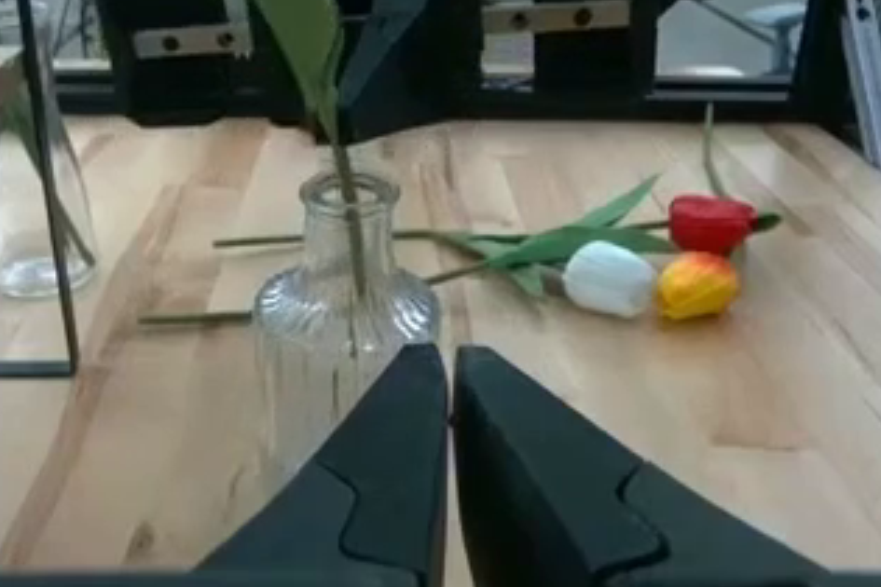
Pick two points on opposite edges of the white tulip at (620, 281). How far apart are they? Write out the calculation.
True size ≈ 4.2 cm
Edges: (567, 268), (654, 290)
Size in pixels = √((654 - 567)² + (290 - 268)²) = 90 px
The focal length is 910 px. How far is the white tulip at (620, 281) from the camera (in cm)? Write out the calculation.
Depth = focal length × true size / size in pixels = 910 × 4.2 / 90 = 42.5 cm
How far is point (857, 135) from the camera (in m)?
0.66
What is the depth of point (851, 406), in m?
0.37
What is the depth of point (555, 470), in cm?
7.2
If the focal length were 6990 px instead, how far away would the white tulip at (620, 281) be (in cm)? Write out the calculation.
Depth = focal length × true size / size in pixels = 6990 × 4.2 / 90 = 326.2 cm
